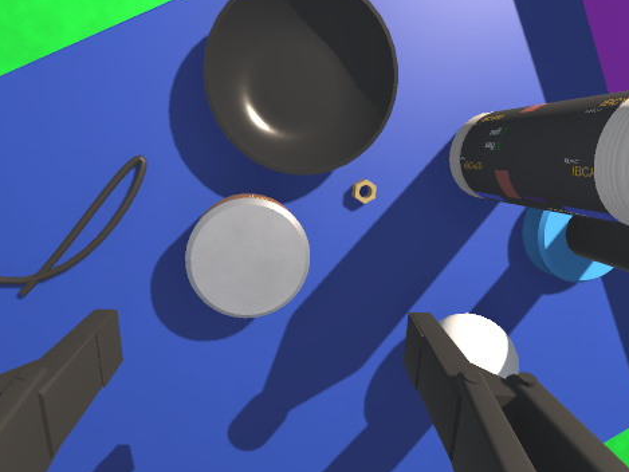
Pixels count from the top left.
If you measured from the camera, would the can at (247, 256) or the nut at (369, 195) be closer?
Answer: The can
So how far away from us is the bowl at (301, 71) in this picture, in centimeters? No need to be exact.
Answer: 26 cm
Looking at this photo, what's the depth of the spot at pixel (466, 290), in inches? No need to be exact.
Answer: 13 in
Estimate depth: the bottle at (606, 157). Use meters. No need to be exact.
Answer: 0.18 m
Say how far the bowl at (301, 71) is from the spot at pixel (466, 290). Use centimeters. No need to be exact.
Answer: 23 cm
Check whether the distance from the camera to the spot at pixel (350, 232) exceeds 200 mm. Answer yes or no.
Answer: Yes
